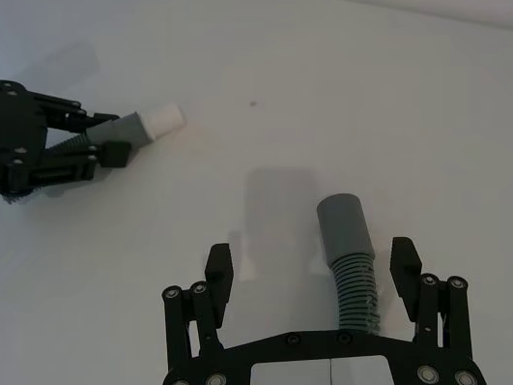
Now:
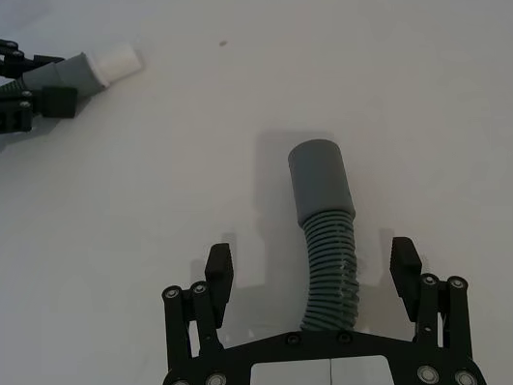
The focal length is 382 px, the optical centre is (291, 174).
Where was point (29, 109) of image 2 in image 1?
[95, 162]
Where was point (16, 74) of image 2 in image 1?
[80, 130]
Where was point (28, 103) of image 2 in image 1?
[94, 157]
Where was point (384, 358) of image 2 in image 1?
on the gripper
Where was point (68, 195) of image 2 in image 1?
[121, 234]
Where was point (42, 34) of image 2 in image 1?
[95, 91]
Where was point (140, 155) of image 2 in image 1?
[185, 200]
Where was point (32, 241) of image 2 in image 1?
[90, 274]
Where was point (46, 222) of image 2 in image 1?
[102, 258]
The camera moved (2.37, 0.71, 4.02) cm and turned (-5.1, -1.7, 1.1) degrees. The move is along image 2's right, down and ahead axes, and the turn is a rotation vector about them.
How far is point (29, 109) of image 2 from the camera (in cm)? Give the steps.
In image 1: (95, 162)
Lens distortion: small
With the camera's turn undone = (95, 162) rotated by (5.1, 1.7, -1.1) degrees = (107, 132)
Disparity in x = 107 - 29 = 78 px
Pixels from centre = 107 - 291 = -184 px
Depth = (focal length * move right - pixels from centre * move ahead) / disparity = (382 * 2.37 - (-184) * 4.02) / 78 = (905.34 - (-739.68)) / 78 = 1645.02 / 78 = 21.1 cm
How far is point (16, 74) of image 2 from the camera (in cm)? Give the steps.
In image 1: (80, 130)
Lens distortion: small
With the camera's turn undone = (80, 130) rotated by (5.1, 1.7, -1.1) degrees = (91, 100)
Disparity in x = 91 - 16 = 75 px
Pixels from centre = 91 - 291 = -200 px
Depth = (focal length * move right - pixels from centre * move ahead) / disparity = (382 * 2.37 - (-200) * 4.02) / 75 = (905.34 - (-804)) / 75 = 1709.34 / 75 = 22.8 cm
